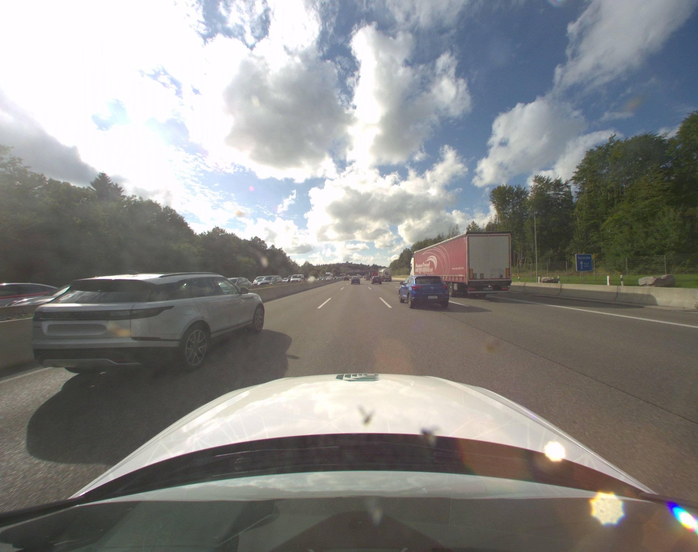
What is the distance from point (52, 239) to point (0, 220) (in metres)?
6.70

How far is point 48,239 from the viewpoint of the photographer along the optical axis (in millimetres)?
29253

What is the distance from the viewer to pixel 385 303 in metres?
14.3

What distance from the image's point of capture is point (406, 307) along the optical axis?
41.1 ft

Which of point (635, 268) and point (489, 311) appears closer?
point (489, 311)

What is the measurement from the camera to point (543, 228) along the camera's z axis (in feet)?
206

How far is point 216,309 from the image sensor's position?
201 inches

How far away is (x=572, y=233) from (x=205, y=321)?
78.7m

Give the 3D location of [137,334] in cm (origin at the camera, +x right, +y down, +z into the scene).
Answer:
(-267, 72, 322)

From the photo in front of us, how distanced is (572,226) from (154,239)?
287 ft

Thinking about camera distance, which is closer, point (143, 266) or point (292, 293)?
point (292, 293)

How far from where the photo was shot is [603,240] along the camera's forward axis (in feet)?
169

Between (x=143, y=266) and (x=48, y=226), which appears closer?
(x=48, y=226)

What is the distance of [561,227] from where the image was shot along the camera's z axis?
2527 inches

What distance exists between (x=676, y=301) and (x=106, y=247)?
54365 millimetres

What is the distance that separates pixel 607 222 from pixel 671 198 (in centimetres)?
733

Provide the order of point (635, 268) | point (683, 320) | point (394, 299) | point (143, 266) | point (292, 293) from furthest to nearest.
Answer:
point (143, 266) > point (635, 268) > point (292, 293) > point (394, 299) > point (683, 320)

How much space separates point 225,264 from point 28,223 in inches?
1438

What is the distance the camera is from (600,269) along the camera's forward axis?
1639 inches

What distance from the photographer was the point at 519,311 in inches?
404

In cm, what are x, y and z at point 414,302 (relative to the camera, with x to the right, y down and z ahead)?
(255, 115, 1099)

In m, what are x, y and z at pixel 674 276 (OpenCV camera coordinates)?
(31.55, 0.23, 25.67)

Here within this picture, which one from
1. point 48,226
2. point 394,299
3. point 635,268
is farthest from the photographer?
point 635,268
